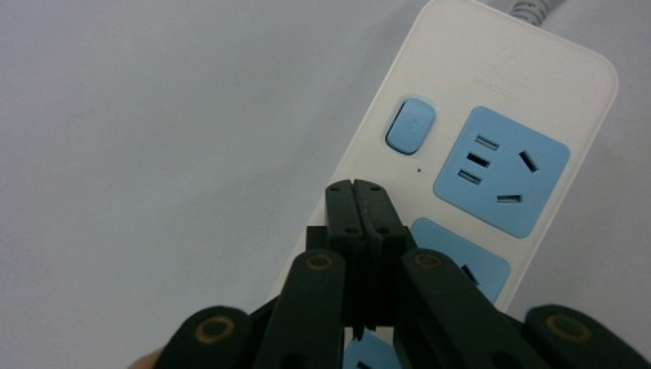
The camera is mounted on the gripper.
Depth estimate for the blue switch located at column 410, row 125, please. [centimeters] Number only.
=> 11.2
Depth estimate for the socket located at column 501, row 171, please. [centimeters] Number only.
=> 10.9
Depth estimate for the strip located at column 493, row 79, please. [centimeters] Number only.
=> 11.1
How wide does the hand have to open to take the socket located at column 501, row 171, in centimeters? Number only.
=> 3.4
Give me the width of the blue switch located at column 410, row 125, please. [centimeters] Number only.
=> 1.1
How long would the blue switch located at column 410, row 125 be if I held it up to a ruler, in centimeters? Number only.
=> 1.9
